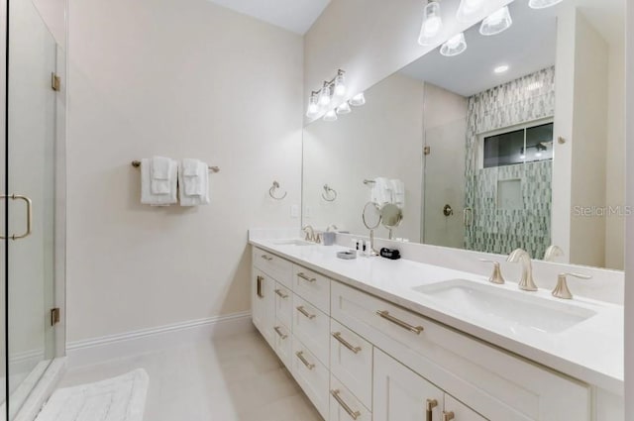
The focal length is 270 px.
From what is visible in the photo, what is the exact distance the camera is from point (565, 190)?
3.13 feet

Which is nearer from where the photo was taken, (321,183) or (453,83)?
(453,83)

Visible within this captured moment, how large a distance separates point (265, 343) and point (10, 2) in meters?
2.64

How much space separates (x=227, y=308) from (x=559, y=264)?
7.42 ft

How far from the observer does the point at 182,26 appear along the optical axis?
2.22 metres

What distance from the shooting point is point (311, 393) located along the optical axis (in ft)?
4.51

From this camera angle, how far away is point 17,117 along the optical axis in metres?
1.53

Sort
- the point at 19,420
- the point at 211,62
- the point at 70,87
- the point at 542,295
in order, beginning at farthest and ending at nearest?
the point at 211,62 → the point at 70,87 → the point at 19,420 → the point at 542,295

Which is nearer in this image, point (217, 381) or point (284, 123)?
point (217, 381)

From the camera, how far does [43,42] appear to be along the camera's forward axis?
170 centimetres

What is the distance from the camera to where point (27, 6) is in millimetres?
1592

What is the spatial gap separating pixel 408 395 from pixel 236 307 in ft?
6.21

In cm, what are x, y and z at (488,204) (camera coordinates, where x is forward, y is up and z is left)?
(121, 3, -76)

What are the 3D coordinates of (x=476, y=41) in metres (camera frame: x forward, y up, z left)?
(1.27, 0.79, -0.74)

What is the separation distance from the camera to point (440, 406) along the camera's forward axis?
737 mm

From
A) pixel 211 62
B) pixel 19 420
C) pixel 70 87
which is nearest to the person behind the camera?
pixel 19 420

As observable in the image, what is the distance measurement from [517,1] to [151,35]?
7.79 ft

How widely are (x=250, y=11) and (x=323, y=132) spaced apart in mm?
1231

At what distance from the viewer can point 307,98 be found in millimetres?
2680

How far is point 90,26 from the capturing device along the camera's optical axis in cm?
192

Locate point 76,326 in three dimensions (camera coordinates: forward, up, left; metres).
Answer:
(1.90, -0.80, 1.67)

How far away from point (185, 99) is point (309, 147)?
1.12 meters
